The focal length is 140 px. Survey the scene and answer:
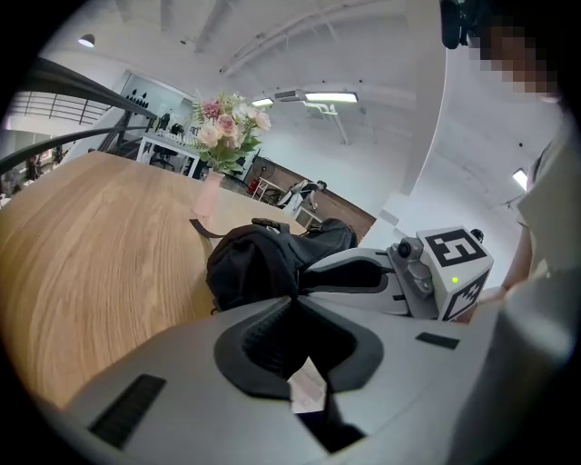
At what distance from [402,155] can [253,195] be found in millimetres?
4104

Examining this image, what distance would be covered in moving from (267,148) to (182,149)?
3.74 m

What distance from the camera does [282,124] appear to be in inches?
165.81

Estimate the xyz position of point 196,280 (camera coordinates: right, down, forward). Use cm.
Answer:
(-14.7, 7.6, 18.3)

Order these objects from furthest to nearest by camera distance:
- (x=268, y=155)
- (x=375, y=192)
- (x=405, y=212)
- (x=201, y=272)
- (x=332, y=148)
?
(x=268, y=155)
(x=332, y=148)
(x=375, y=192)
(x=405, y=212)
(x=201, y=272)

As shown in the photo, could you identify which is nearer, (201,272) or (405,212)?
(201,272)

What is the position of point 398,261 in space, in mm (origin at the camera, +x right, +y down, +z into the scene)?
(119, 32, 126)

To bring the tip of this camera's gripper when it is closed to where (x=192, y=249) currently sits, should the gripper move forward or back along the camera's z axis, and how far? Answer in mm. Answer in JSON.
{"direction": "forward", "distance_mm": 120}

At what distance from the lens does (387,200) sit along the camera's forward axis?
8.466 ft

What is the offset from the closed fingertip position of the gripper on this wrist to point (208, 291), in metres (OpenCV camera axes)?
(-0.131, 0.037, 0.069)

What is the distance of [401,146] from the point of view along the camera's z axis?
2.35 m

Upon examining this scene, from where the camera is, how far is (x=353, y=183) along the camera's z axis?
3.00 metres

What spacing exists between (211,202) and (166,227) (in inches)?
5.91

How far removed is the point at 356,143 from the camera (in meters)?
2.95

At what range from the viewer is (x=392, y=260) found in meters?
0.14

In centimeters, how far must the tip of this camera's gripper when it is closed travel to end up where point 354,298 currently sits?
5.0

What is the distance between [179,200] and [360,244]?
3.03 m

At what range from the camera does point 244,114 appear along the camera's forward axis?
0.21 meters

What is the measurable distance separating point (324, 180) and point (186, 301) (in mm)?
3697

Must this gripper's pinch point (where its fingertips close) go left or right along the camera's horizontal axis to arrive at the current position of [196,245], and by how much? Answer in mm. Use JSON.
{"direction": "left", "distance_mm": 198}

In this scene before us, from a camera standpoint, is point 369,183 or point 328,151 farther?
point 328,151

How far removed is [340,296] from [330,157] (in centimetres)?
393.0

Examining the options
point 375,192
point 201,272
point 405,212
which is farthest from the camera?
point 375,192

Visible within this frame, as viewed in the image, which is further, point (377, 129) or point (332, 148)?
point (332, 148)

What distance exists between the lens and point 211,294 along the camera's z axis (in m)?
0.18

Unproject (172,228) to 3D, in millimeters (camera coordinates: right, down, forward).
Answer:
(-250, -7, 240)

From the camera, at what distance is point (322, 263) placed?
15.9cm
